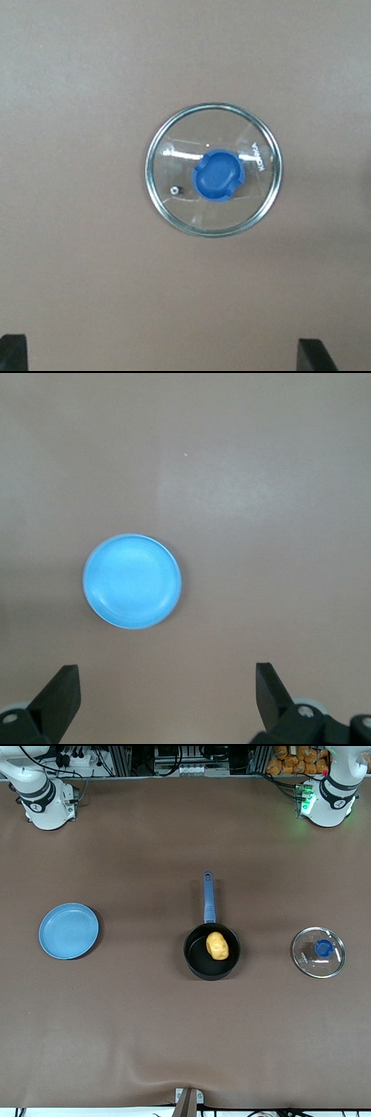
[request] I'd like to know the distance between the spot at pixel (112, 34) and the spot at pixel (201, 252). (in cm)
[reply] 29.6 centimetres.
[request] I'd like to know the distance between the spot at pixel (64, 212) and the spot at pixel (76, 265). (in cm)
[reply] 7.2 centimetres.
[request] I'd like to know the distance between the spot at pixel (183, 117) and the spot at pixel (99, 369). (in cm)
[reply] 35.8 centimetres.
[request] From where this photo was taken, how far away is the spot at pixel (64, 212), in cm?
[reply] 59.1 centimetres.
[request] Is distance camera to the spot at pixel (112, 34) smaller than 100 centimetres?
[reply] Yes.
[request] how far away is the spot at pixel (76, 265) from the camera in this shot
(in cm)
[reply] 60.1 centimetres.
